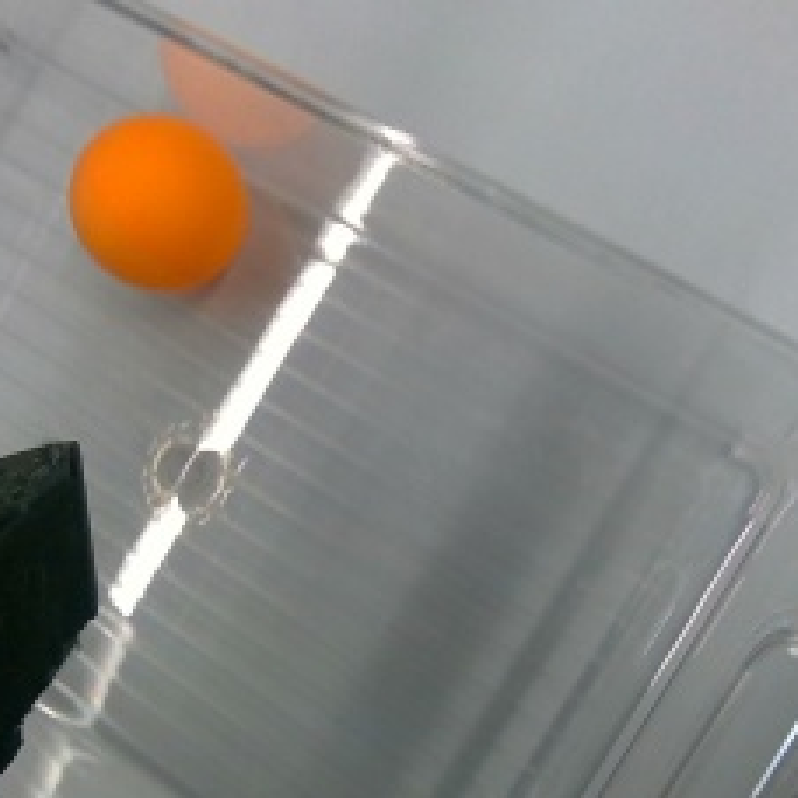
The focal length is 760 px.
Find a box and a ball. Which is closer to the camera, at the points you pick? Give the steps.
Box: pixel (565, 579), depth ≈ 18.7 cm
Ball: pixel (162, 201), depth ≈ 16.6 cm
Depths: 16.6 < 18.7
Closer to the camera: ball
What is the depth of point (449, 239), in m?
0.20
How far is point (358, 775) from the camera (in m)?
0.19
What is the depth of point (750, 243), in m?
0.18
